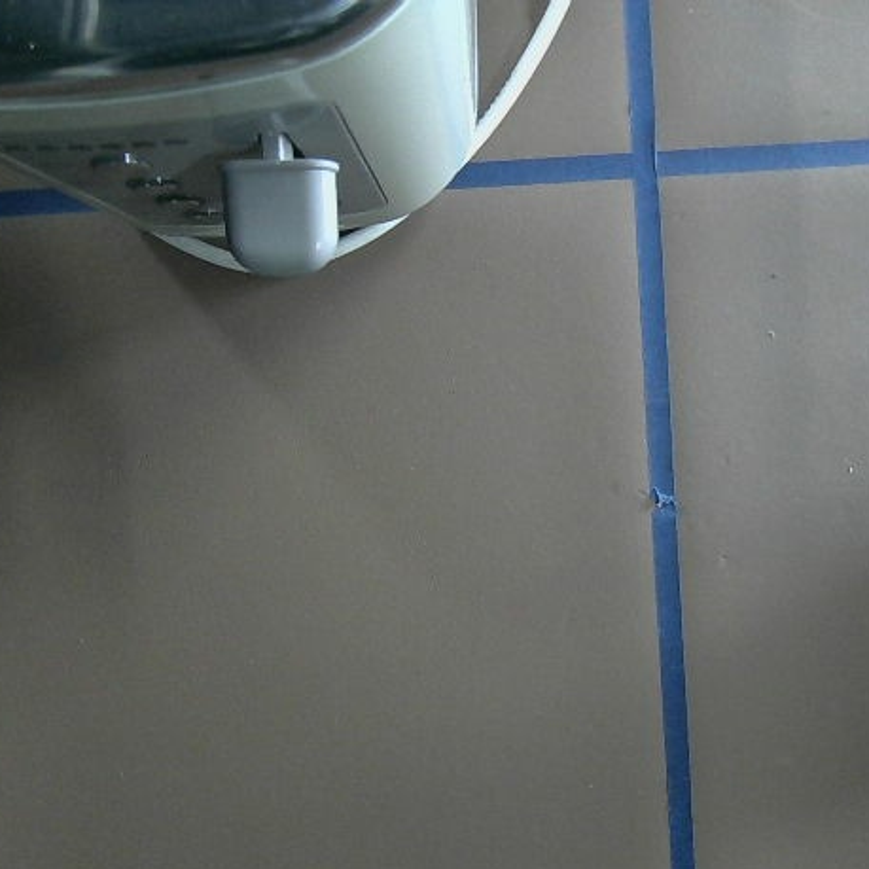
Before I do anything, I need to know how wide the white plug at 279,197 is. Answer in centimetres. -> 2.7
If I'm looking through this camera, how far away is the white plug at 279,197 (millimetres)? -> 213
